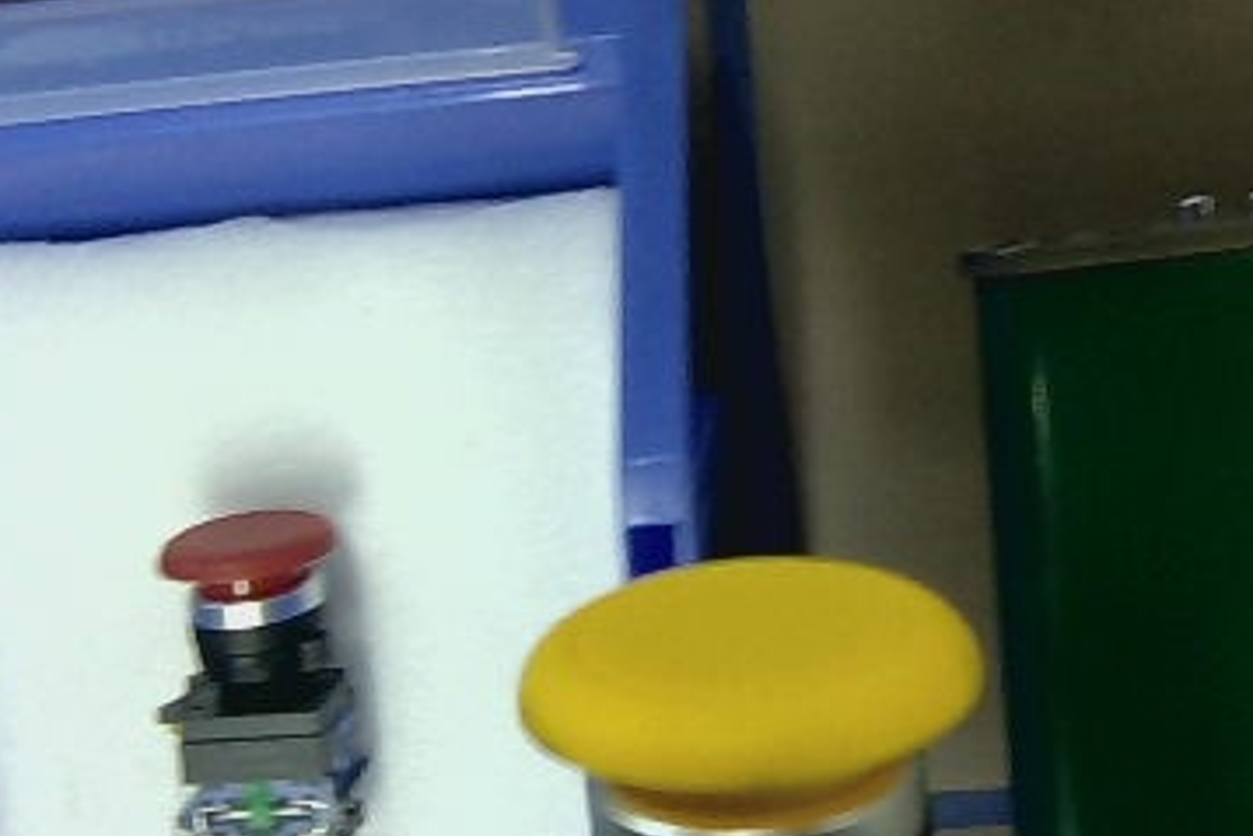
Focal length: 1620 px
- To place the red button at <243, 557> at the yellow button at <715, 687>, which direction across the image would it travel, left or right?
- Right
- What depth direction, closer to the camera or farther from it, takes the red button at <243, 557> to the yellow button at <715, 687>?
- Closer
